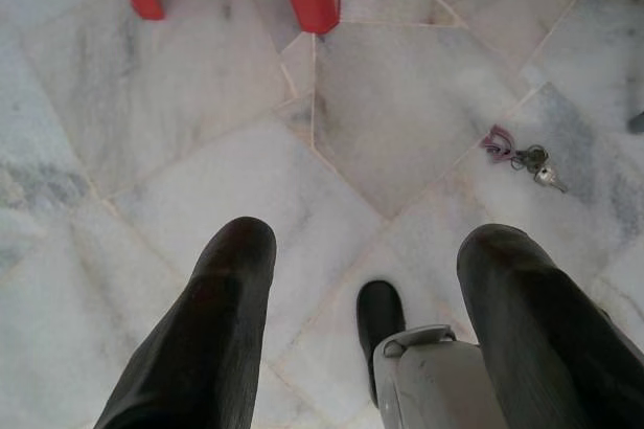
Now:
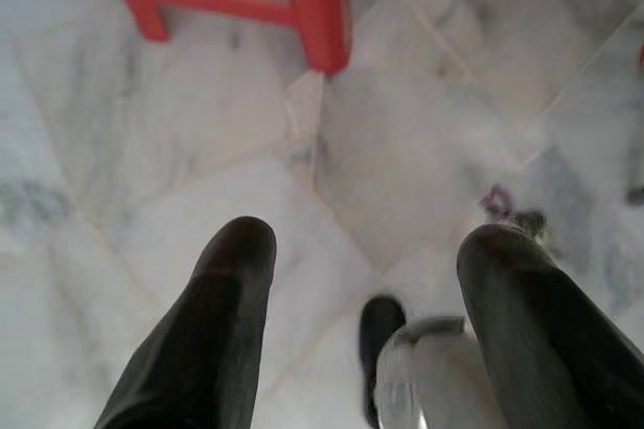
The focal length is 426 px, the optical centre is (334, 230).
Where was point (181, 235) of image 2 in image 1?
[192, 203]
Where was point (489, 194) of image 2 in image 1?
[489, 134]
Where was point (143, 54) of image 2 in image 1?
[141, 33]
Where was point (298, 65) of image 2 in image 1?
[290, 28]
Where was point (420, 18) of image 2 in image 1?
out of view
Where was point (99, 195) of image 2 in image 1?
[111, 172]
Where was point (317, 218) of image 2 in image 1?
[321, 174]
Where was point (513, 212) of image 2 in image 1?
[514, 151]
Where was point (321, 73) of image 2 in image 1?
[313, 34]
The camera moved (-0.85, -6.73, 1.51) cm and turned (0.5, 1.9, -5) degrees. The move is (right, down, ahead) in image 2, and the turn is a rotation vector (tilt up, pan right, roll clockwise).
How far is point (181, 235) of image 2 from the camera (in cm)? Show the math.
Same point in image 1: (192, 203)
Lens distortion: small
Without the rotation = (192, 203) rotated by (-0.5, -1.9, 5) degrees = (179, 193)
Shift in y = 193 - 235 = -42 px
Pixels from centre = 193 - 230 = -37 px
Depth = (focal length * move down - pixels from centre * move ahead) / shift = (426 * (-6.73) - (-37) * 1.51) / (-42) = (-2866.98 - (-55.87)) / (-42) = -2811.11 / (-42) = 66.9 cm
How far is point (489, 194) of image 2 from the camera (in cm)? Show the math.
Same point in image 1: (489, 134)
Lens distortion: small
Without the rotation = (489, 134) rotated by (-0.5, -1.9, 5) degrees = (480, 152)
Shift in y = 152 - 194 = -42 px
Pixels from centre = 152 - 230 = -78 px
Depth = (focal length * move down - pixels from centre * move ahead) / shift = (426 * (-6.73) - (-78) * 1.51) / (-42) = (-2866.98 - (-117.78)) / (-42) = -2749.2 / (-42) = 65.5 cm
